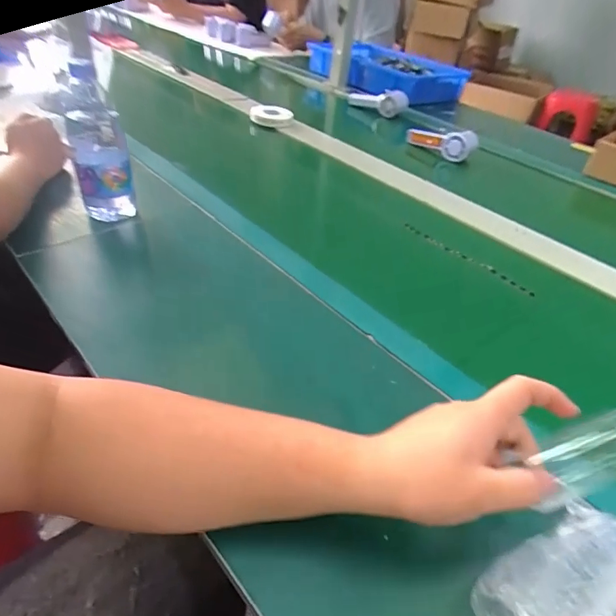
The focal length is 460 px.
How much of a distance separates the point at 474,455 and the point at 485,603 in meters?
0.09

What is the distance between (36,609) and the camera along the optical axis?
37.0 centimetres

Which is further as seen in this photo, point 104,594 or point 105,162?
point 105,162

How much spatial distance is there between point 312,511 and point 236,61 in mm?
1576

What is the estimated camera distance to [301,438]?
314mm

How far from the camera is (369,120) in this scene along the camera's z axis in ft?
4.11

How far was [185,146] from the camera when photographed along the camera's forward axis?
1.21 m

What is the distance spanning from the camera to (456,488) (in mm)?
285

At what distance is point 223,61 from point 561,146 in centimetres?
112.6

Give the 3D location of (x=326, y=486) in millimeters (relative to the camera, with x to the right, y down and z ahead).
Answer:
(12, 119, 303)

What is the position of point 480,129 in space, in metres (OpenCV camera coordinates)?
(0.451, -0.467, 1.190)

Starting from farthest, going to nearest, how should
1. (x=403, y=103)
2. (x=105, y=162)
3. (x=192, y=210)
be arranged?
(x=403, y=103) → (x=192, y=210) → (x=105, y=162)

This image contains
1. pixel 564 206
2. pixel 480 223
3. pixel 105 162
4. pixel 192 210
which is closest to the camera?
pixel 105 162

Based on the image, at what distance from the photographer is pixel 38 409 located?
0.992 feet

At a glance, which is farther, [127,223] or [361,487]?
[127,223]

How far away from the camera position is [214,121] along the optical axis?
1097 millimetres

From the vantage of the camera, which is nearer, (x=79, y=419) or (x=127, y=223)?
(x=79, y=419)

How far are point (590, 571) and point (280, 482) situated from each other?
211 millimetres

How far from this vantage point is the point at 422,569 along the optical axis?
320 mm

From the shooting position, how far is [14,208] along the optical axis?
62.4 centimetres

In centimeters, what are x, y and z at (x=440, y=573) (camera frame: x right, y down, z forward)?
(9.2, 18.4, 31.6)

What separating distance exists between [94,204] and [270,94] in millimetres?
1110

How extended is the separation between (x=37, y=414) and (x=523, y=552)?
0.34 metres
